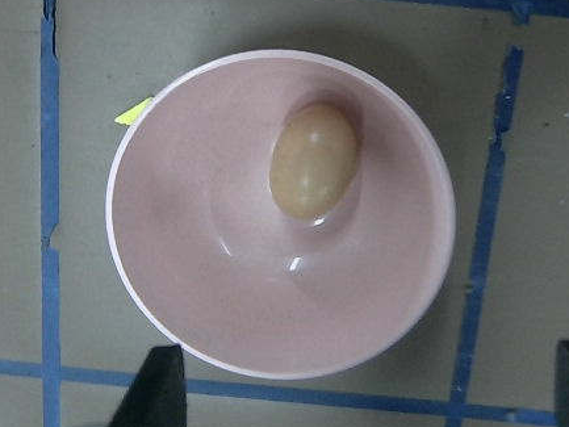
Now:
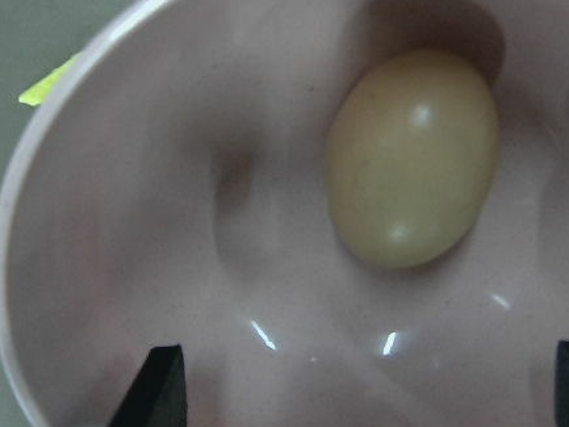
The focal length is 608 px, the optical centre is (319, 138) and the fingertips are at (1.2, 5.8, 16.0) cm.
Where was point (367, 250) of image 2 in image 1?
[287, 209]
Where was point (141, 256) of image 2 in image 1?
[171, 205]
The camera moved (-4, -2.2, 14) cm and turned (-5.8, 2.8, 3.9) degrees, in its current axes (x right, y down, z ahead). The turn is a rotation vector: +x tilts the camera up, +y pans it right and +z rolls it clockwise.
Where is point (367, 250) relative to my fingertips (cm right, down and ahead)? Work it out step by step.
In image 1: (287, 209)
Lens distortion: small
Corrected for the turn = (287, 209) rotated by (5.8, -2.8, -3.9) degrees = (260, 150)
Shift in x = 260 - 367 = -107 px
Pixels from centre = 260 - 319 = -59 px
Depth = (focal length * move right - pixels from centre * move ahead) / shift = (608 * (-4) - (-59) * 14) / (-107) = (-2432 - (-826)) / (-107) = -1606 / (-107) = 15.0 cm
Right of the camera = (x - centre x) * depth / focal length = (367 - 319) * 15.0 / 608 = 1.2 cm
Down from the camera = (y - centre y) * depth / focal length = (250 - 138) * 15.0 / 608 = 2.8 cm
Offset = (right, down, depth) - fingertips = (1.2, 2.8, 15.0) - (1.2, 5.8, 16.0) = (0.0, -3.0, -1.0) cm
If I closed now, would that point be between the fingertips? no
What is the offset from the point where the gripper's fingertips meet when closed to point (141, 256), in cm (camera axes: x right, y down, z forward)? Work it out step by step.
In image 1: (171, 205)
Lens distortion: small
Corrected for the turn = (171, 205) rotated by (5.8, -2.8, -3.9) degrees = (143, 155)
Shift in y = 155 - 256 = -101 px
Pixels from centre = 155 - 138 = 17 px
Depth = (focal length * move down - pixels from centre * move ahead) / shift = (608 * (-2.2) - 17 * 14) / (-101) = (-1337.6 - 238) / (-101) = -1575.6 / (-101) = 15.6 cm
Right of the camera = (x - centre x) * depth / focal length = (141 - 319) * 15.6 / 608 = -4.6 cm
Down from the camera = (y - centre y) * depth / focal length = (256 - 138) * 15.6 / 608 = 3.0 cm
Offset = (right, down, depth) - fingertips = (-4.6, 3.0, 15.6) - (1.2, 5.8, 16.0) = (-5.8, -2.8, -0.4) cm
If I closed now, would that point be between the fingertips? no
